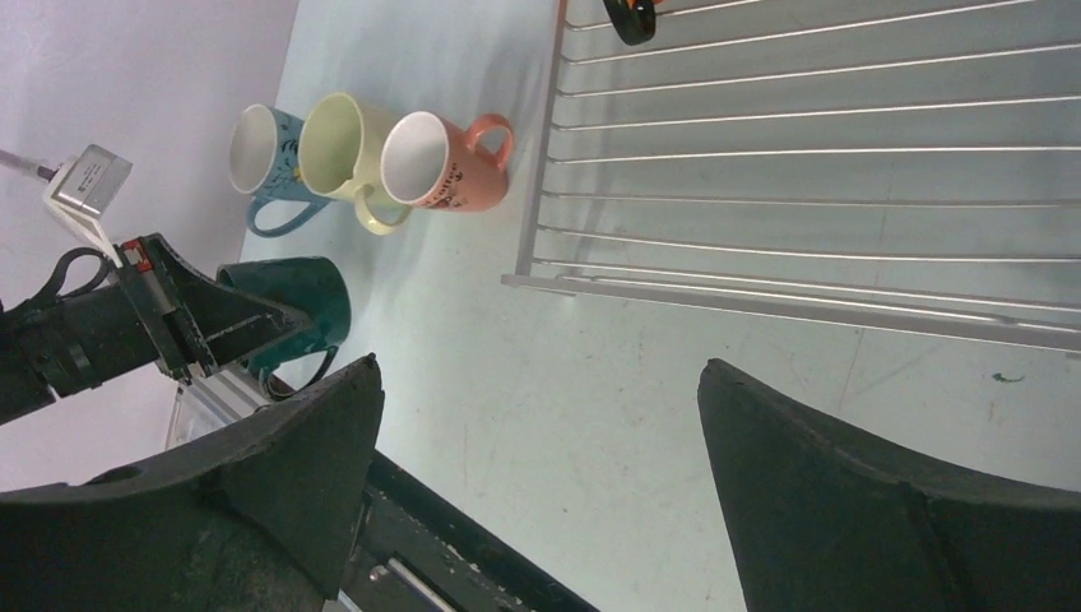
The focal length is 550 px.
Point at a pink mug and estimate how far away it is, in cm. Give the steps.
Location: (444, 175)
Edges: (381, 159), (505, 163)
Size in pixels = √((505 − 381)² + (163 − 159)²) = 124 px
True size ≈ 9.6 cm
Distance = focal length × true size / size in pixels = 550 × 9.6 / 124 = 42.6 cm
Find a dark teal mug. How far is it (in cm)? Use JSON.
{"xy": [298, 281], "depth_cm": 44.8}
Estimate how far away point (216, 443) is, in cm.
8.8
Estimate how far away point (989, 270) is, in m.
0.288
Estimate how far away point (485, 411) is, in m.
0.468
